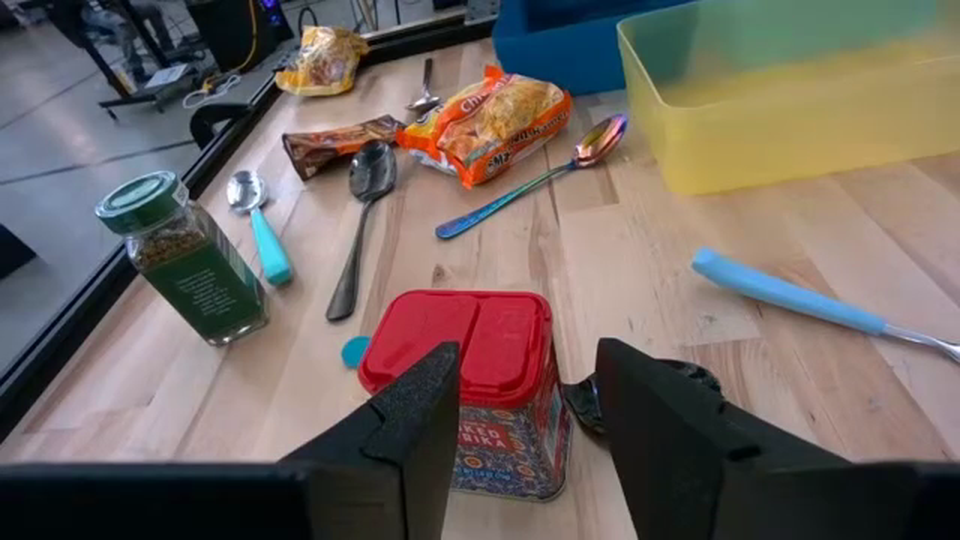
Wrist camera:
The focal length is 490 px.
Q1. Tell me how wide the orange noodle packet at (495, 122) is. Give it in meters.
A1. 0.075 meters.

Q2. What gripper opening do I need for the green-capped herb jar? Give it in meters.
A2. 0.048 meters.

Q3. Okay, and how long is the orange noodle packet at (495, 122)? Give it in meters.
A3. 0.115 meters.

Q4. Depth check: which is nearer the camera, the blue-handled utensil at (735, 276) or the iridescent spoon?
A4. The blue-handled utensil.

Q5. What's the distance from my viewpoint to the orange noodle packet at (495, 122)? Give it in meters.
A5. 0.384 meters.

Q6. Q: distance between the blue-handled utensil at (735, 276) and the orange noodle packet at (495, 122)? Give it in meters.
A6. 0.218 meters.

